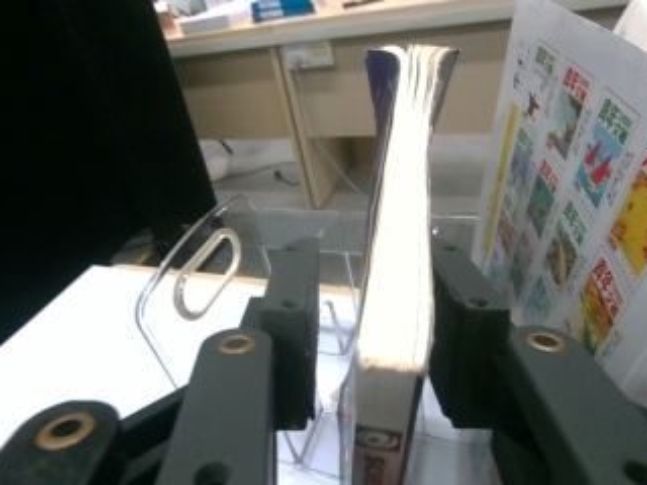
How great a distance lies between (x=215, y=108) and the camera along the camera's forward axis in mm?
1700

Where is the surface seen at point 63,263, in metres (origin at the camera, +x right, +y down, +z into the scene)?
(-0.831, 0.068, 1.407)

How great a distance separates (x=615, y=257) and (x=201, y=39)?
5.450 ft

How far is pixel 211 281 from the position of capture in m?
0.516

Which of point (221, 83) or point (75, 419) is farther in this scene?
point (221, 83)

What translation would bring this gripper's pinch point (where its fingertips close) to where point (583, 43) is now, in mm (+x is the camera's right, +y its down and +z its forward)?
(79, -75, 35)

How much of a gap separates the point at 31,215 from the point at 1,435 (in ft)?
3.610

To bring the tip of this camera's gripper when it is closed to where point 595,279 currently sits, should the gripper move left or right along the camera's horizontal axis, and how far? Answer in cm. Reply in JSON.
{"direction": "right", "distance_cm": 7.3}

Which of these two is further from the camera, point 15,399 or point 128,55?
point 128,55

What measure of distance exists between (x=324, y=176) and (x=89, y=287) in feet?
4.446

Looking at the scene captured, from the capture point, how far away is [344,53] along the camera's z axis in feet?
4.592

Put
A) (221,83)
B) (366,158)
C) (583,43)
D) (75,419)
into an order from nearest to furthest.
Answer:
(75,419)
(583,43)
(221,83)
(366,158)

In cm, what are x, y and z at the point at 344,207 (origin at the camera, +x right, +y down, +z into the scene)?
(8.7, -14.4, 179.4)

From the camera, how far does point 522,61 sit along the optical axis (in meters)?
0.205

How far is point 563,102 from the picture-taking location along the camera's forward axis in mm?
162

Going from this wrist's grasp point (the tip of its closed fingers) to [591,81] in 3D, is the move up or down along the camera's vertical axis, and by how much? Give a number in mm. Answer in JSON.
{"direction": "up", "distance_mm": 59}

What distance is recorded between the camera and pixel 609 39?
13.1cm

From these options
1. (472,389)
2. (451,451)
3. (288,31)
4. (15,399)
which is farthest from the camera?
(288,31)

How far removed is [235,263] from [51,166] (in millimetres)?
1246

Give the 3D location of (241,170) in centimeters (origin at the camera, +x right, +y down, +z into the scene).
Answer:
(-42.3, -37.2, 228.7)

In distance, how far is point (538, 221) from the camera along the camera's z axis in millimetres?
184

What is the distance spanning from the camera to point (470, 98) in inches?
53.52

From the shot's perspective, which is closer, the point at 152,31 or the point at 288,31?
the point at 152,31

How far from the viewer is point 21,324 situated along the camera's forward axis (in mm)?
1301

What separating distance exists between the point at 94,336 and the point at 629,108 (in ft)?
1.644

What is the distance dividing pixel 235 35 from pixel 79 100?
0.538 meters

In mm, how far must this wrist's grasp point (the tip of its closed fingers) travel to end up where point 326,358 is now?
289
